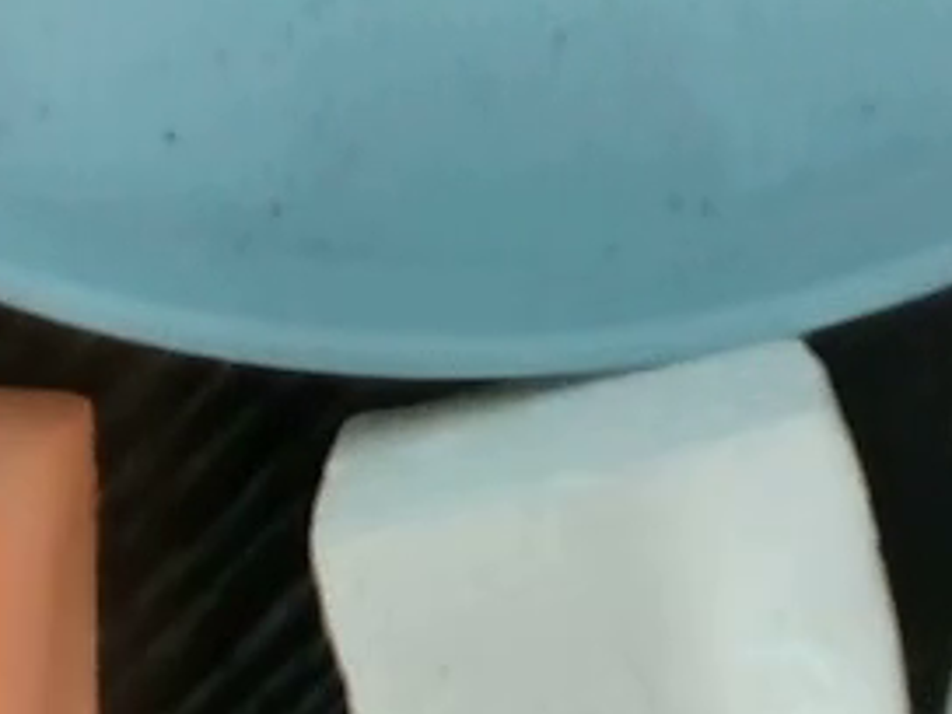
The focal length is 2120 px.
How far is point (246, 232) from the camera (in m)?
0.154
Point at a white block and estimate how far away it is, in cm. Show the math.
Location: (607, 603)
Edges: (346, 673), (879, 571)
Size in pixels = √((879 - 346)² + (673 - 571)²) = 543 px
True size ≈ 3.4 cm
Distance = focal length × true size / size in pixels = 2120 × 3.4 / 543 = 13.3 cm
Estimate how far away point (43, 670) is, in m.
0.144
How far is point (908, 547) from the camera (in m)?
0.165
